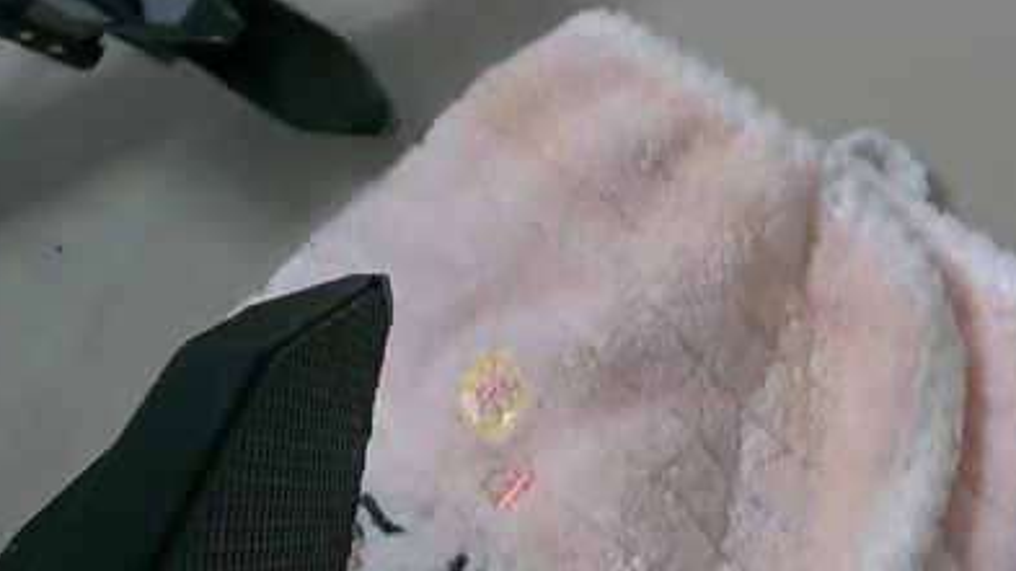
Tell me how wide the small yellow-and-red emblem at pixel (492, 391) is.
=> 1.4 cm
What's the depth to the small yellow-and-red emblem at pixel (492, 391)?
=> 19.2 cm
